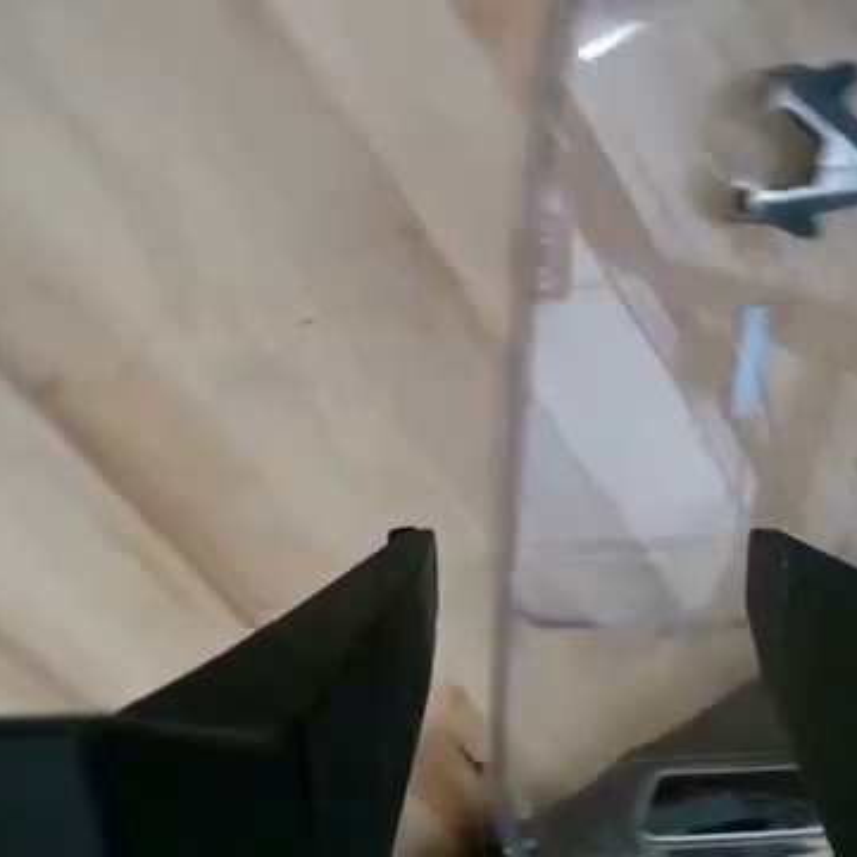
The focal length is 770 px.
You point straight at the stapler remover near x=843, y=155 after moving 9.3 cm to the right and 5.6 cm up.
Projected onto the approach axis, the distance from the fingertips to the stapler remover near x=843, y=155 comes to 17.1 cm.
